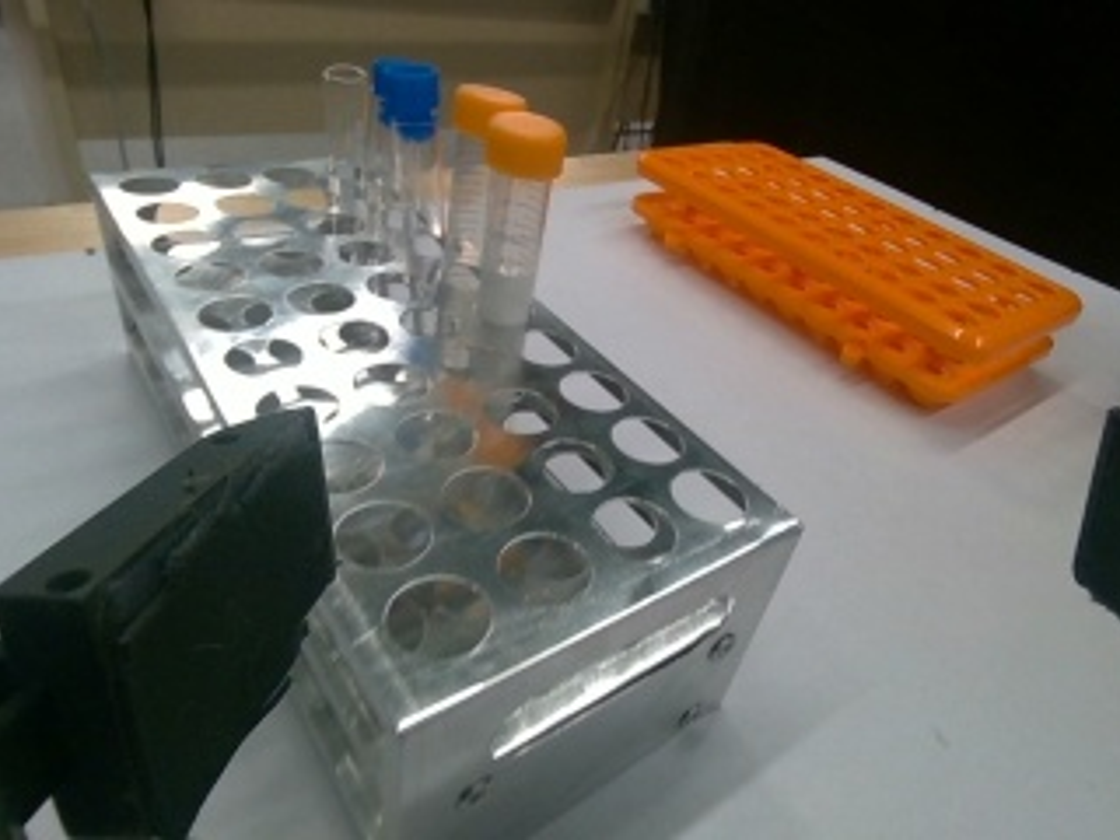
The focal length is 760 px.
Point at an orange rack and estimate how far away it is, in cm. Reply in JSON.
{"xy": [929, 309], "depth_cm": 35.6}
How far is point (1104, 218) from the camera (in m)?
1.071
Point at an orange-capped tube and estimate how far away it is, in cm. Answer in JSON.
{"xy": [526, 134], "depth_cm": 19.3}
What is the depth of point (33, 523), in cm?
22.8
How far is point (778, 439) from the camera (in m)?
0.334
